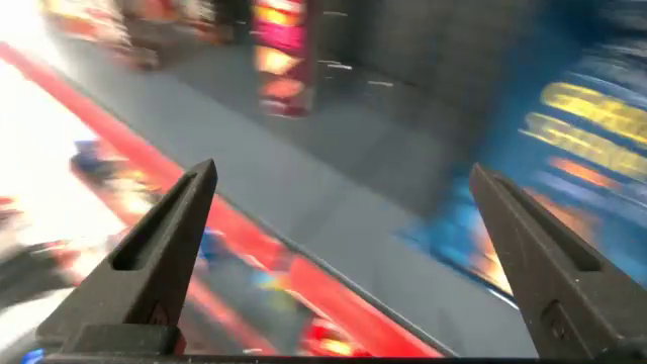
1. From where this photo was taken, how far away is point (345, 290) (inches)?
12.9 in.
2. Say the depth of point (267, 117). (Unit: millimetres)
491 mm.
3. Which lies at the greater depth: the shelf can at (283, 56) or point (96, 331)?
The shelf can at (283, 56).
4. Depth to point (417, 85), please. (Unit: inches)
18.3 in.
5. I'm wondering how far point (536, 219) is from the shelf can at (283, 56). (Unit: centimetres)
38.7 cm.
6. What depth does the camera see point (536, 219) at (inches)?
3.8 in.
